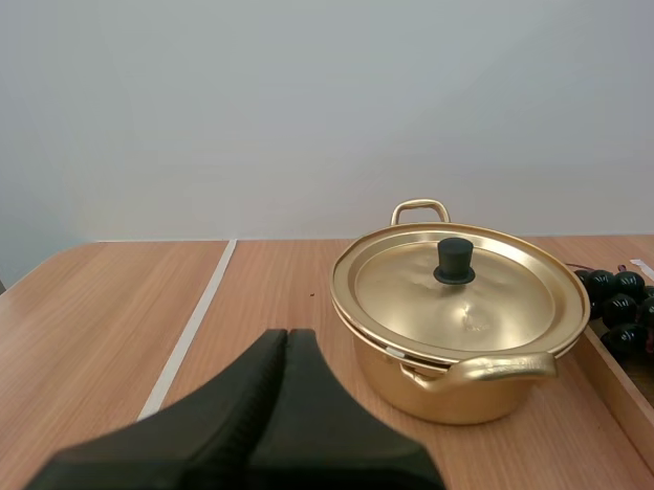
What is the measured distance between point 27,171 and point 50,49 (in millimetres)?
147

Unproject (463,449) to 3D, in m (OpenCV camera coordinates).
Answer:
(0.083, 0.125, 0.245)

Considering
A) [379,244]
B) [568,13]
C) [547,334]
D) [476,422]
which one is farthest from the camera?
[568,13]

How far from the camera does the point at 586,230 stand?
18.67 inches

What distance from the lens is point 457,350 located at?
21.8cm

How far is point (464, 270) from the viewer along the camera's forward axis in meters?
0.266

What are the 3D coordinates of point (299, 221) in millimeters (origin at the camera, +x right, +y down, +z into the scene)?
(-33, -28, 487)

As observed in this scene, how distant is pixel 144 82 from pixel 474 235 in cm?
35.5

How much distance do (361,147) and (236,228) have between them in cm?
17.9

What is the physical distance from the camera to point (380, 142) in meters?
0.436

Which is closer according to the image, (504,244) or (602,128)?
(504,244)

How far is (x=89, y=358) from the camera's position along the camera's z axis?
32.9 centimetres

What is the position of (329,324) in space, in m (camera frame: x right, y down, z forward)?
(0.002, 0.069, 0.355)

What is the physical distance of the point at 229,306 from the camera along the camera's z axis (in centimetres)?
38.6

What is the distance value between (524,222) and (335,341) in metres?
0.284

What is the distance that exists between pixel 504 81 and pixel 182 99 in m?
0.326

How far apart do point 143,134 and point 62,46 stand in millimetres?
106

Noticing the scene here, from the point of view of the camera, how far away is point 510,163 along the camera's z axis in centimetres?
44.0

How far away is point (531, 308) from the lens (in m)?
0.252

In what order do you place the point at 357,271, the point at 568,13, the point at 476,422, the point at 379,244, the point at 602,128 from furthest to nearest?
the point at 602,128 → the point at 568,13 → the point at 379,244 → the point at 357,271 → the point at 476,422

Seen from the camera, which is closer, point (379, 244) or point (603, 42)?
point (379, 244)

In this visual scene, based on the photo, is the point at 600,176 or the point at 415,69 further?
the point at 600,176

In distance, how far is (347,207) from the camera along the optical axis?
0.475 m
